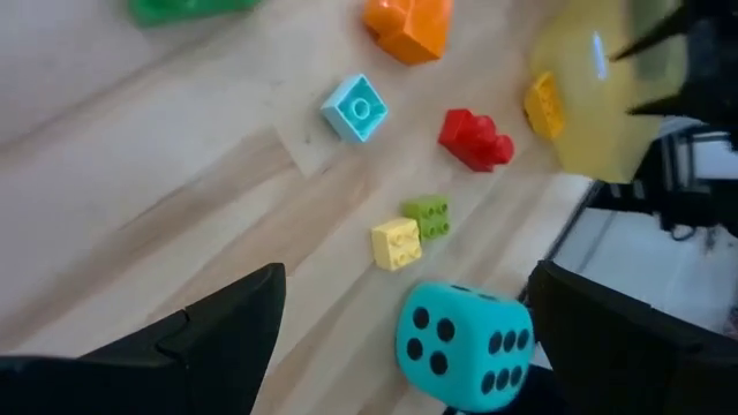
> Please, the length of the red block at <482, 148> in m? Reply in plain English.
My estimate is 0.066 m.
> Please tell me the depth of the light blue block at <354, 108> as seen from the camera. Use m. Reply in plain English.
The light blue block at <354, 108> sits about 0.241 m away.
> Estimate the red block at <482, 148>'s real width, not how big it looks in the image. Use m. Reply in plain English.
0.045 m, roughly.
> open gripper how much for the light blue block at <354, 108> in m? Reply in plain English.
About 0.036 m.
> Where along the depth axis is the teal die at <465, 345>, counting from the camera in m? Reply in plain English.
The camera is 0.260 m from the teal die at <465, 345>.
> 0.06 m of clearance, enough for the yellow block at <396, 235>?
yes
